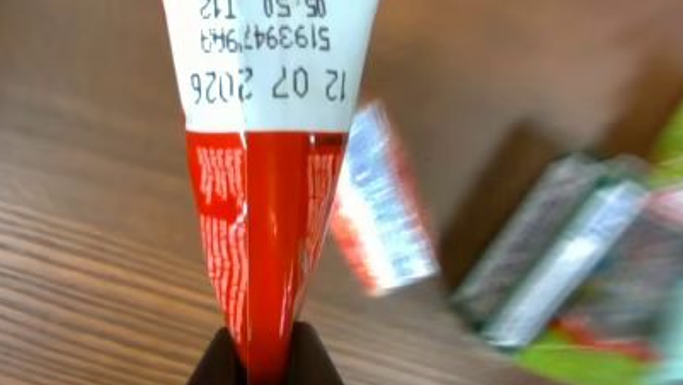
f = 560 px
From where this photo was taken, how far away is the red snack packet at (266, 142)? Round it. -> Roughly 0.08 m.
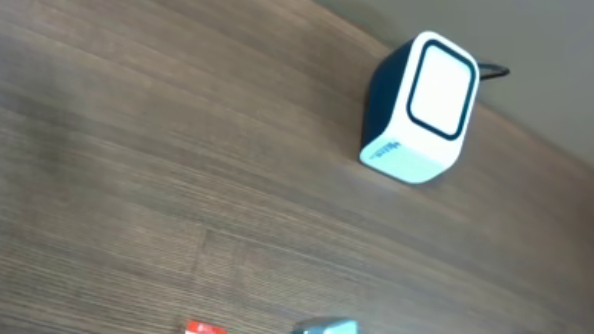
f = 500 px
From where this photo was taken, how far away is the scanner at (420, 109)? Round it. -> Roughly 0.47 m.
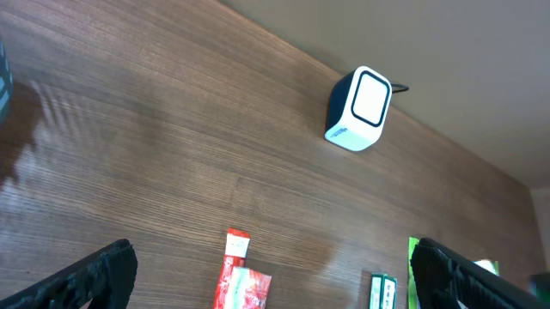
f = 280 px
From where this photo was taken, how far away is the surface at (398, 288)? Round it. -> Roughly 0.48 m.
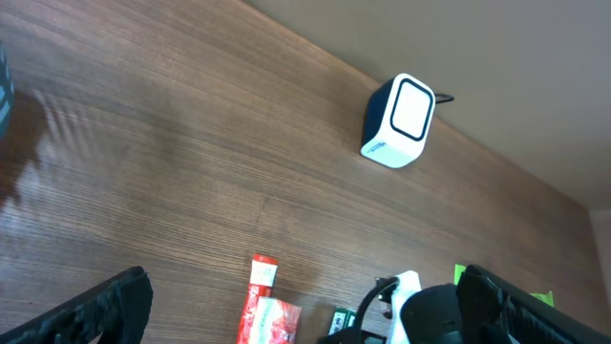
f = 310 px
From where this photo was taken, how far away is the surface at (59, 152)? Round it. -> Roughly 0.30 m.
